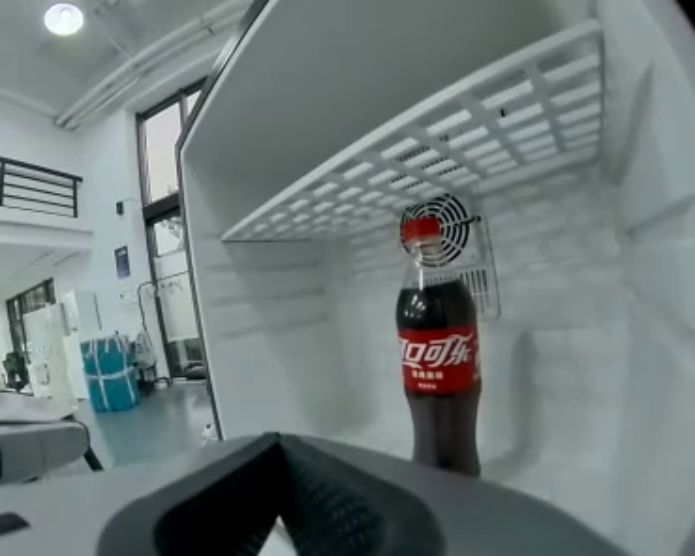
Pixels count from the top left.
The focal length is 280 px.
does the bottle sit closer to the lens than the point at x=126, y=262 does
Yes or no? If it isn't there, say n/a.
Yes
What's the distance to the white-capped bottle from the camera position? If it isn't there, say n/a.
n/a
Of the point at x=145, y=154 and the point at x=399, y=324, which sits deeper in the scene?
The point at x=145, y=154 sits farther back.
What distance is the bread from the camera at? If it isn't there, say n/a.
n/a
depth of the point at x=344, y=89
The depth is 0.8 feet.
